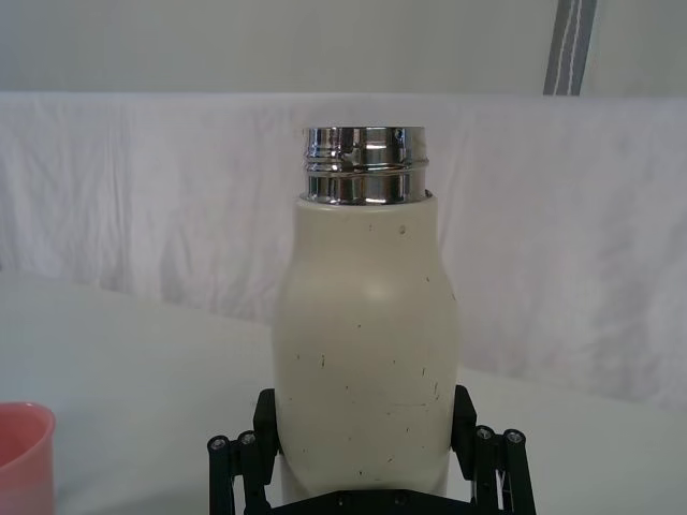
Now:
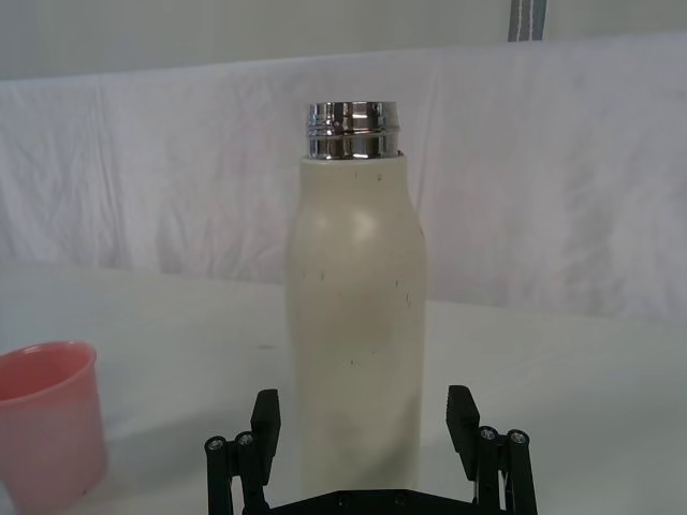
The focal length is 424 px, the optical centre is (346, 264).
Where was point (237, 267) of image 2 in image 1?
[241, 302]
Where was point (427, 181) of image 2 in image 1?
[449, 234]
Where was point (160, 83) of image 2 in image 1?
[180, 107]
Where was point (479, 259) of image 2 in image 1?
[498, 321]
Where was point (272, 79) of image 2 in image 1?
[294, 113]
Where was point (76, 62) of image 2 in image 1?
[104, 77]
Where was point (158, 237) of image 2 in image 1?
[162, 262]
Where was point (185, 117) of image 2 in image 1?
[202, 143]
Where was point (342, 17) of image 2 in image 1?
[374, 54]
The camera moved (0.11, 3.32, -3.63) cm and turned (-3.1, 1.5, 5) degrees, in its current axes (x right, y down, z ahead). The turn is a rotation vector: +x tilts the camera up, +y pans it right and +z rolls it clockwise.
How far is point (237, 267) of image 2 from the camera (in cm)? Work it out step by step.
In image 1: (241, 302)
Lens distortion: small
Corrected for the turn = (241, 302) rotated by (3.1, -1.5, -5) degrees = (232, 289)
Shift in y = 289 - 267 = 22 px
Pixels from centre = 289 - 264 = 25 px
Depth = (focal length * move down - pixels from centre * move ahead) / shift = (424 * 3.32 - 25 * (-3.63)) / 22 = (1407.68 - (-90.75)) / 22 = 1498.43 / 22 = 68.1 cm
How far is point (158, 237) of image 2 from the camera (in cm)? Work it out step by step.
In image 1: (162, 262)
Lens distortion: small
Corrected for the turn = (162, 262) rotated by (3.1, -1.5, -5) degrees = (148, 256)
Shift in y = 256 - 237 = 19 px
Pixels from centre = 256 - 264 = -8 px
Depth = (focal length * move down - pixels from centre * move ahead) / shift = (424 * 3.32 - (-8) * (-3.63)) / 19 = (1407.68 - 29.04) / 19 = 1378.64 / 19 = 72.6 cm
